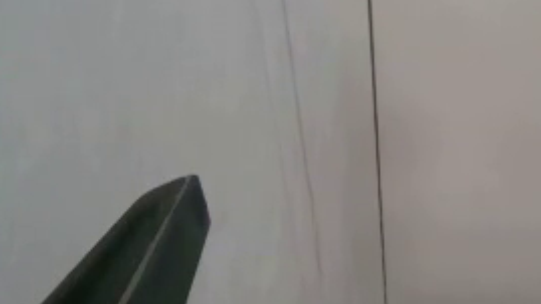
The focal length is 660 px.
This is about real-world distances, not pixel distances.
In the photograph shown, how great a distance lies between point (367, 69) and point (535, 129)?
0.539 feet

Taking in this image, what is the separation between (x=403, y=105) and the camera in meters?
0.587

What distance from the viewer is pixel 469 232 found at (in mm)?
660

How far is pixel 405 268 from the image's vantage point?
2.319ft

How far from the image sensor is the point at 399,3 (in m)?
0.535

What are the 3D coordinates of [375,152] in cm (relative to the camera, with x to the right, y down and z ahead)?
(9.9, 0.0, 62.2)

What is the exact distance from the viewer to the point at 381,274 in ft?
2.358

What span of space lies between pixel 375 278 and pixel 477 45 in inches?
11.73

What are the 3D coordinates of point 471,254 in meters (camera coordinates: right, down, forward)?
(0.215, 0.109, 0.679)

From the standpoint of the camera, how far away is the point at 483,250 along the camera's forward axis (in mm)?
672

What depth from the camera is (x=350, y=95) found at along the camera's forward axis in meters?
0.597

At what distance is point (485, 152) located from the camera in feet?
1.971

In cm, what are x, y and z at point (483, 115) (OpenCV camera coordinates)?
(19.2, -3.4, 57.9)

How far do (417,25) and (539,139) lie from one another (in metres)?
0.161

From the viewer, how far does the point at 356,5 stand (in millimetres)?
547
